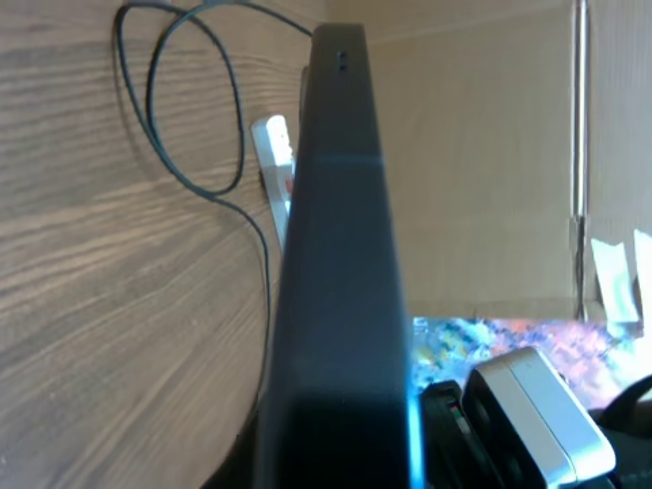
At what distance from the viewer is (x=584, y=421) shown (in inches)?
5.55

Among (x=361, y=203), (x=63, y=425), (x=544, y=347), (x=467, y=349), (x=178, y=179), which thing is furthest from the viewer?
(x=467, y=349)

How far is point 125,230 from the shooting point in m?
0.35

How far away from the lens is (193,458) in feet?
1.36

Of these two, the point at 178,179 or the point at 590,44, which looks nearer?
the point at 178,179

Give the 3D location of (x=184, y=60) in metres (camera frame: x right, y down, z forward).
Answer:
(-0.142, -0.183, 0.431)

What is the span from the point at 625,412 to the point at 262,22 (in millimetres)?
594

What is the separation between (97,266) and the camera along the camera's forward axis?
0.32 meters

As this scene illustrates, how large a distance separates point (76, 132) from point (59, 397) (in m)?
0.18

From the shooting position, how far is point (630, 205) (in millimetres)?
823

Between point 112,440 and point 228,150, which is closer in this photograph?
point 112,440

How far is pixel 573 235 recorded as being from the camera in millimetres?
867

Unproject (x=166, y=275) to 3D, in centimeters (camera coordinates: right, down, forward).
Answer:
(-14.4, 2.8, 39.1)

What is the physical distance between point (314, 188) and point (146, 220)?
338mm

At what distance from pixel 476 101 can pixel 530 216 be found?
24.7cm

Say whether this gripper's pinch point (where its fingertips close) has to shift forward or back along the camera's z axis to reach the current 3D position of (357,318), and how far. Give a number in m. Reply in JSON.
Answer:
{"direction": "back", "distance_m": 0.042}

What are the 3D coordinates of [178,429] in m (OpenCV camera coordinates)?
(-0.135, 0.169, 0.395)

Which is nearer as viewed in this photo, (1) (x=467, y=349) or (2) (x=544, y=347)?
(2) (x=544, y=347)

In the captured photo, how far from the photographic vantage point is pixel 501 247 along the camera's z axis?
915mm

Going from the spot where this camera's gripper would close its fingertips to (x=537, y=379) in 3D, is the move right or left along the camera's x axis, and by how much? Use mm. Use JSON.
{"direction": "right", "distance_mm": 77}

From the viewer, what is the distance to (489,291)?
3.122 feet

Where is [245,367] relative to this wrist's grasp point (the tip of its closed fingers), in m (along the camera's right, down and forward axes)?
(-0.089, 0.110, 0.417)

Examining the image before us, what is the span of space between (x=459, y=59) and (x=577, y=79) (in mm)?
203

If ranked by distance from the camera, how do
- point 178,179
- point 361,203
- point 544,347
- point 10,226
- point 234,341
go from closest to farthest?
point 361,203, point 10,226, point 178,179, point 234,341, point 544,347

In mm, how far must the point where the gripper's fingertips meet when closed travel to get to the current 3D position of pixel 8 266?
247

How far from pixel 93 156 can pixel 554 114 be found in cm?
78.3

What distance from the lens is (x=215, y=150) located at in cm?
47.6
